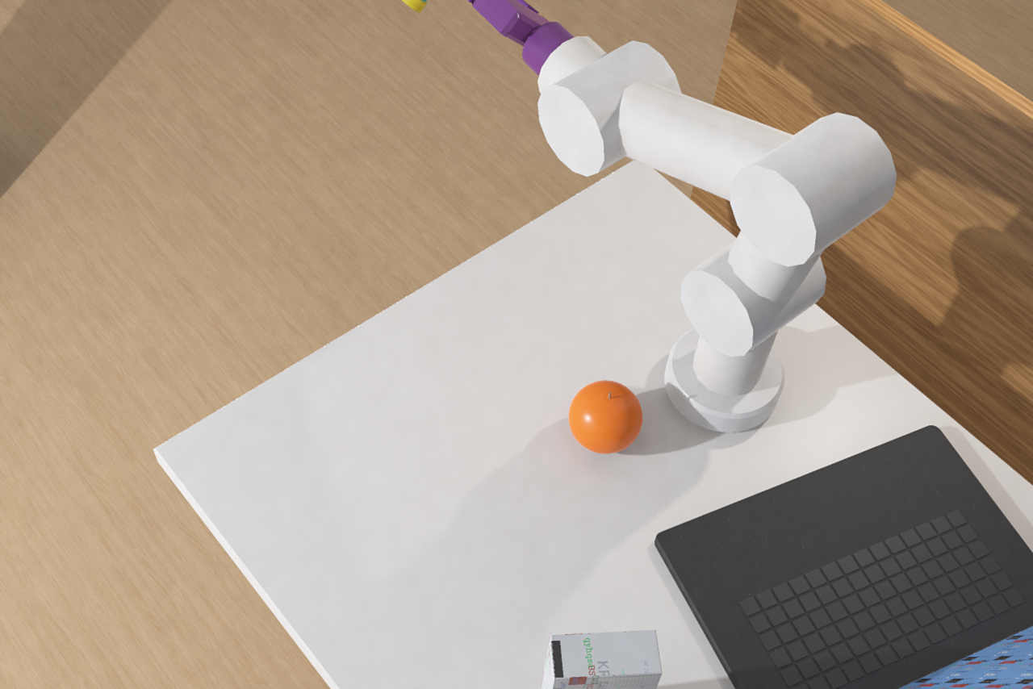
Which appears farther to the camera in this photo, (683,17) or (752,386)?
(683,17)

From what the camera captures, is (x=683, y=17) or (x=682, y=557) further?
(x=683, y=17)

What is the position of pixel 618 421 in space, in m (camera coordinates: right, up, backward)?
(0.104, -0.078, -1.242)

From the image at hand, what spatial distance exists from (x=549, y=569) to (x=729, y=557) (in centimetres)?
18.0

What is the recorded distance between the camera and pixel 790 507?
4.110ft

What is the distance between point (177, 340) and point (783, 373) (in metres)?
1.485

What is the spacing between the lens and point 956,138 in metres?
1.326

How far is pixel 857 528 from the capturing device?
1242 millimetres

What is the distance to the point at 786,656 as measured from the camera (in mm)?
1157

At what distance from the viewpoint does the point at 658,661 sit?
99.5 centimetres

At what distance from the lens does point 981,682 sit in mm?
1034

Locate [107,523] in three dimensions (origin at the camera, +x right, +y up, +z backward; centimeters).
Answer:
(-73.9, -32.3, -220.7)

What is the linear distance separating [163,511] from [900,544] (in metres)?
1.435

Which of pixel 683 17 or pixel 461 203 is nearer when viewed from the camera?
pixel 461 203

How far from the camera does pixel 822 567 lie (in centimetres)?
121.3

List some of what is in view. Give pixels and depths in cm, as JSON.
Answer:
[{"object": "laptop", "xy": [863, 577], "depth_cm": 120.9}]

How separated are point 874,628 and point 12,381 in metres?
1.798

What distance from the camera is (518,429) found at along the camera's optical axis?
4.286ft
